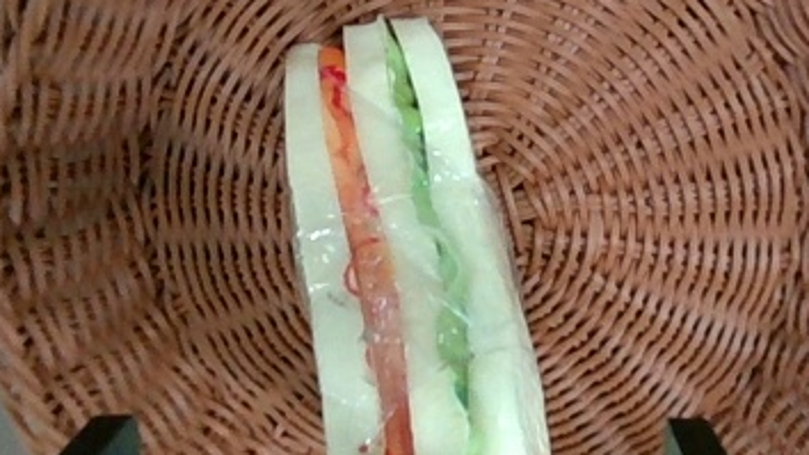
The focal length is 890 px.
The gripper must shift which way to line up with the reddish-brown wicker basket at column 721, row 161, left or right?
right
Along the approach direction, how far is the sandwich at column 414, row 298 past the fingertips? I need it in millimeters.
52mm in the pointing direction.
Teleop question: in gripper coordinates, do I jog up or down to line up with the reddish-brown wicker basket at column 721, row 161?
Move up.
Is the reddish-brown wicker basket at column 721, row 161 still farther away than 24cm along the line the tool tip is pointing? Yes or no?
No
